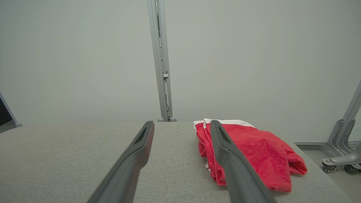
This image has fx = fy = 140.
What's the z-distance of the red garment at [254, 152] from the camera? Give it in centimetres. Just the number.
26.4
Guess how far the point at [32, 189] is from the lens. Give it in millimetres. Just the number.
257
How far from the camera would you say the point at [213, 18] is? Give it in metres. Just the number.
0.600
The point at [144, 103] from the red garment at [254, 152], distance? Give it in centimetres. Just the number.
60.6
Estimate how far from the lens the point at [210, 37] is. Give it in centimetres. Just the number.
62.9
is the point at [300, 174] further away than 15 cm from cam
yes
